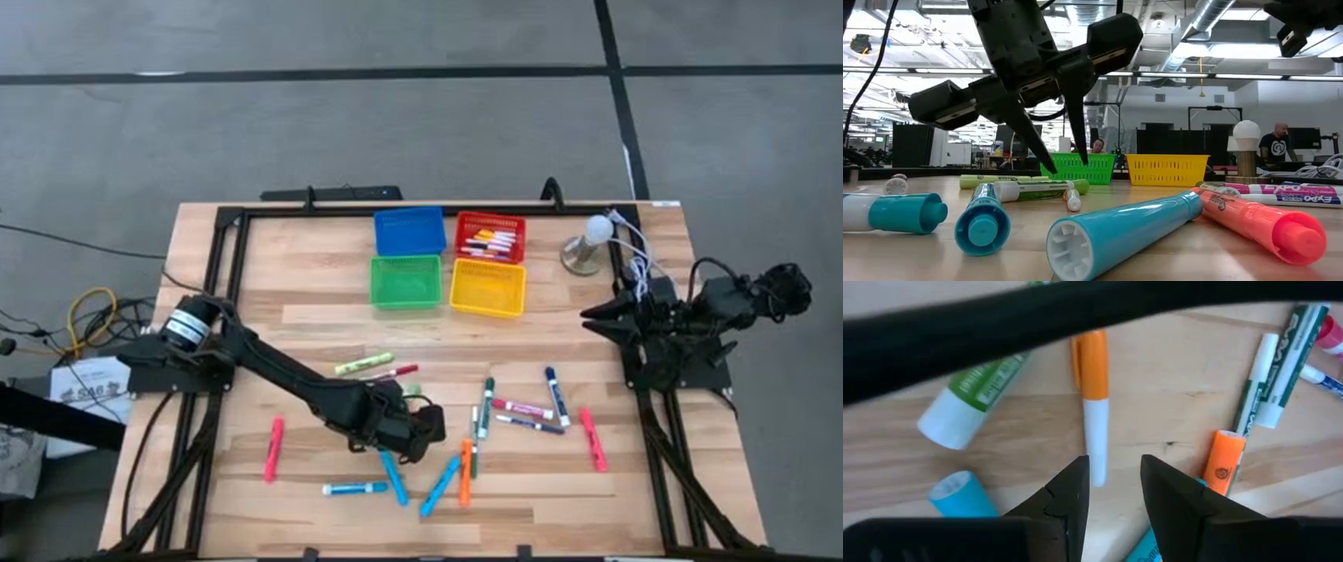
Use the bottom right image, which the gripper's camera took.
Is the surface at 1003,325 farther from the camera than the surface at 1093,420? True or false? False.
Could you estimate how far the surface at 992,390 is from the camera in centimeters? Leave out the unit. 9.0
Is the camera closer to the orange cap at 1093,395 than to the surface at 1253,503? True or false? True.
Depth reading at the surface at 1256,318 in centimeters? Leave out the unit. 15.5
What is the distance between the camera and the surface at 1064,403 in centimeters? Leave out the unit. 12.1
